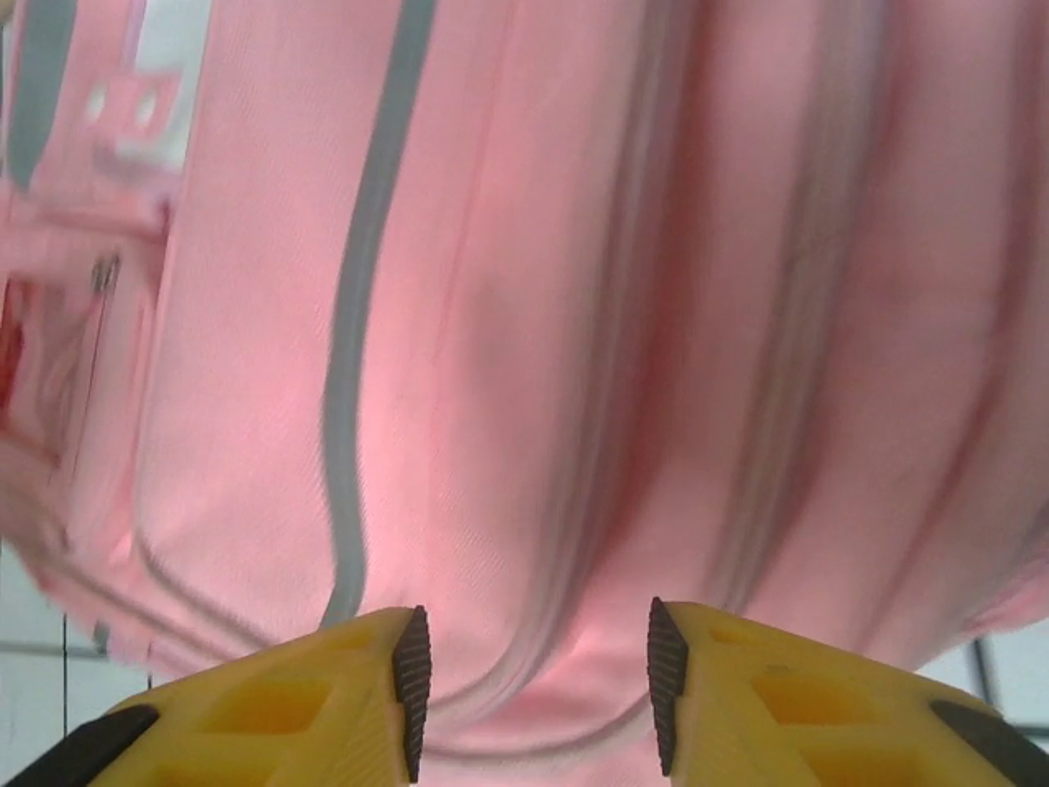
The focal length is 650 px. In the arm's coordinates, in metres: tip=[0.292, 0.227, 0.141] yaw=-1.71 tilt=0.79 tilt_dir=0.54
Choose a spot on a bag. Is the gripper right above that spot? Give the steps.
Bag: at (526, 318)
Where the gripper would land: (642, 598)
Error right in the image ≈ -0.009 m
Error up in the image ≈ 0.051 m
Image right, in the arm's axes = (cos(yaw), sin(yaw)) = (cos(-1.71), sin(-1.71)) = (-0.139, -0.990)
Image up, in the arm's axes = (-sin(yaw), cos(yaw)) = (0.990, -0.139)
Move = error right × image right + error up × image up = -0.009 × (-0.139, -0.990) + 0.051 × (0.990, -0.139) = (0.052, 0.002) m
Target = tip + move = (0.292, 0.227) + (0.052, 0.002) = (0.344, 0.229) m
Distance to move = √(0.052² + 0.002²) = 0.052 m
Lined up (within 0.02 m)? 0.052 ≥ 0.02, so no
